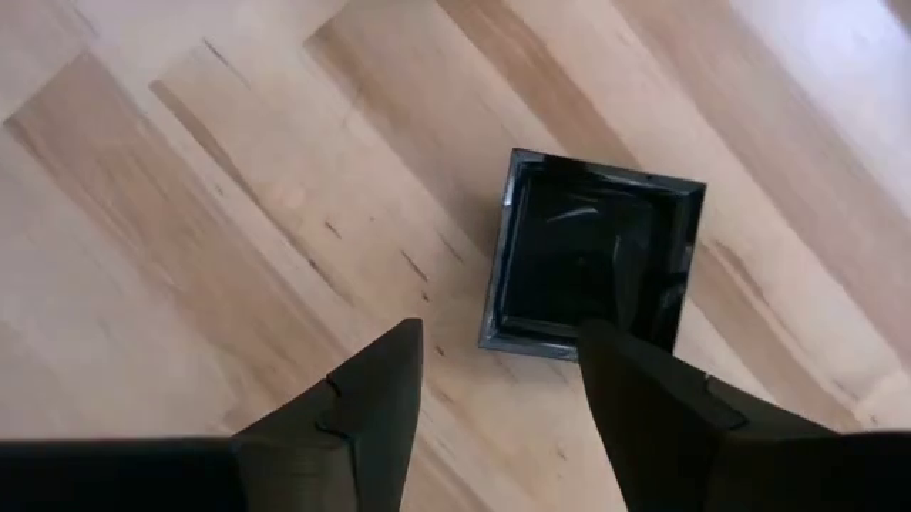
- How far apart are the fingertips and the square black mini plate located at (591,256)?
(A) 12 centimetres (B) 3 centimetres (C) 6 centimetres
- C
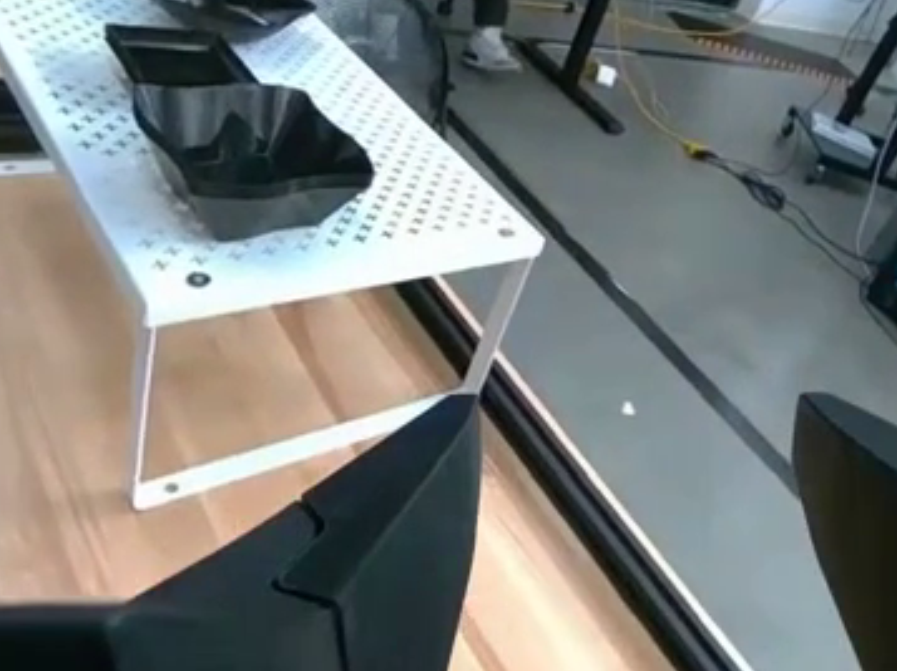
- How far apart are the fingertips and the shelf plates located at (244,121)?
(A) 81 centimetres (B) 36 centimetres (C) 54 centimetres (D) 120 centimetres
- B
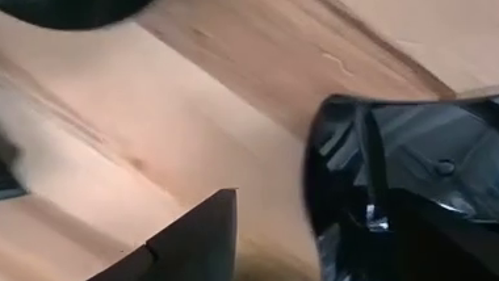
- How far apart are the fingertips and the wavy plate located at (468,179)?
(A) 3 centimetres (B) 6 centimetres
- B
